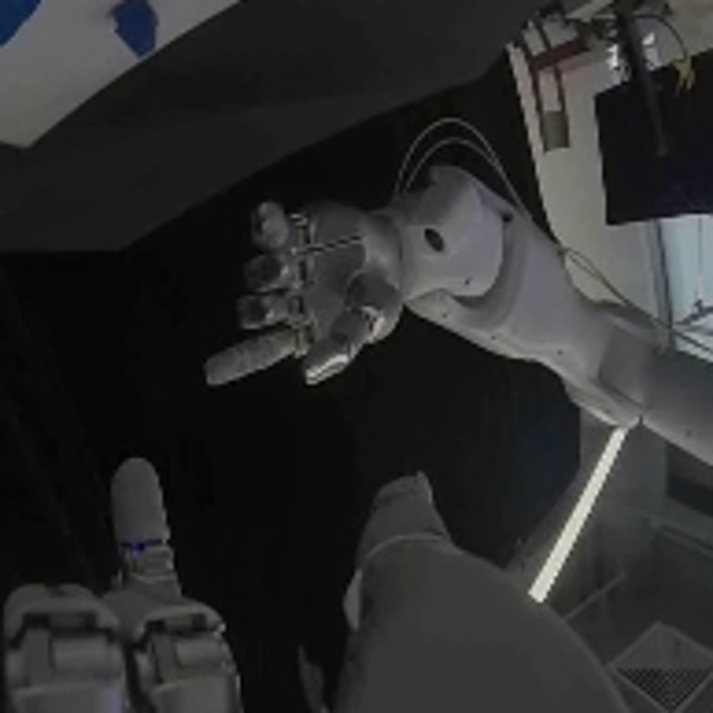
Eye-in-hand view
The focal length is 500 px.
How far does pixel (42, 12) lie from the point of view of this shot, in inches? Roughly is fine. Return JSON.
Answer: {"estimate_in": 8}
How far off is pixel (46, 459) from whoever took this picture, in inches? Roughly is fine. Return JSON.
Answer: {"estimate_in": 24}
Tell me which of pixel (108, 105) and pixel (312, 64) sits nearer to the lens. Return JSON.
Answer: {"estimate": "pixel (108, 105)"}
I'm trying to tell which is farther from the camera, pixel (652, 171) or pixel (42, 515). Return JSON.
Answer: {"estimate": "pixel (652, 171)"}
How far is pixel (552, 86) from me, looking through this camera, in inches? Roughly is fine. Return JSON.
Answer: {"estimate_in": 124}
